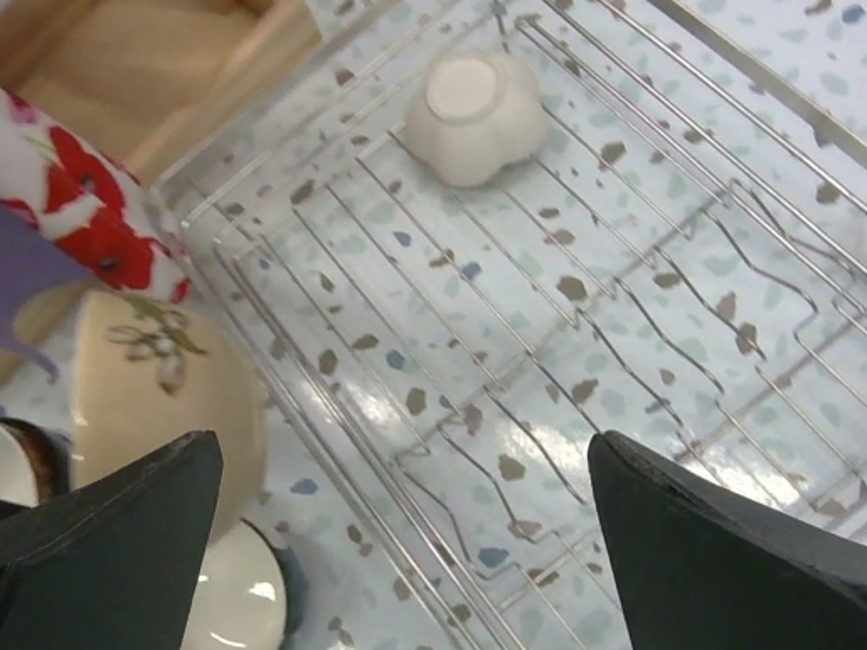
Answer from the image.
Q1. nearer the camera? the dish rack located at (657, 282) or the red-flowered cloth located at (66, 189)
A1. Looking at the dish rack located at (657, 282) and the red-flowered cloth located at (66, 189), the camera sits closer to the red-flowered cloth.

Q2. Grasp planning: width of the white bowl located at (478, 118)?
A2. From the image, the width of the white bowl located at (478, 118) is estimated at 96 millimetres.

